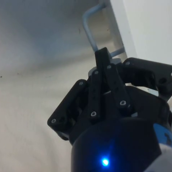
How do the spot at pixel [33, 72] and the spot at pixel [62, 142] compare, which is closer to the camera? The spot at pixel [33, 72] sits closer.
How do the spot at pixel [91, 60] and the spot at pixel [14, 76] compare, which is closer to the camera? The spot at pixel [14, 76] sits closer.
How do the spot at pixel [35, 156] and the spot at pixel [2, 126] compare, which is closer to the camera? The spot at pixel [2, 126] sits closer.
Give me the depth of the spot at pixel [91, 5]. I'd estimate 46.9 cm.
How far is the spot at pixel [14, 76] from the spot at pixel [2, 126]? It comes to 12.7 cm.
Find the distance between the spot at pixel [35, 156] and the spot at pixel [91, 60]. My estimate is 30.4 cm.
